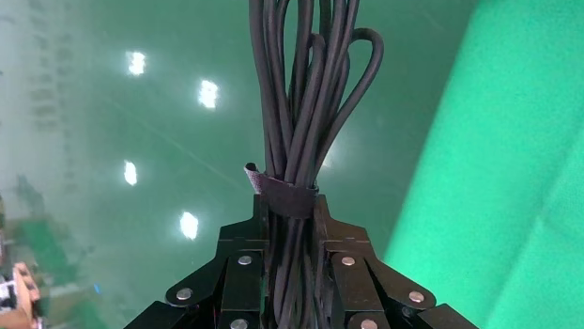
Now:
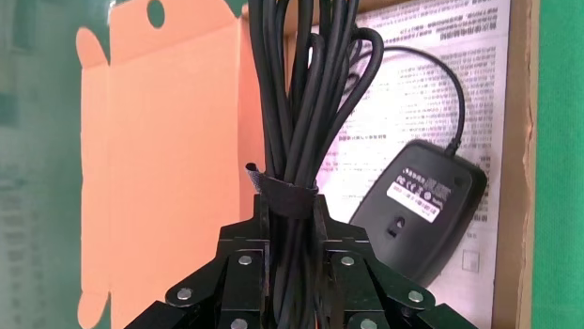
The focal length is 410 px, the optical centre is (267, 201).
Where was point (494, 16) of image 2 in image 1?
out of view
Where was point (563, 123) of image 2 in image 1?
out of view
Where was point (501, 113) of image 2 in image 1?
out of view
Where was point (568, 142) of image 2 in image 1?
out of view
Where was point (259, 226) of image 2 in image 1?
on the gripper
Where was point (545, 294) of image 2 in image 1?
out of view
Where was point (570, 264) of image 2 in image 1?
out of view
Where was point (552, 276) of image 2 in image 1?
out of view
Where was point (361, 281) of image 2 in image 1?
on the gripper
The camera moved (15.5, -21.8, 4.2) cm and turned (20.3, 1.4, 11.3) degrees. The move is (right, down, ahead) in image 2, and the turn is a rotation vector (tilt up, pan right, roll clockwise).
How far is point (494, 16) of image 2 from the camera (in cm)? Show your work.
In image 1: out of view, so can't triangulate
Depth by eye ≈ 21.4 cm
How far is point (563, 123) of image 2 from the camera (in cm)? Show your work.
In image 1: out of view, so can't triangulate
Depth by eye ≈ 20.0 cm
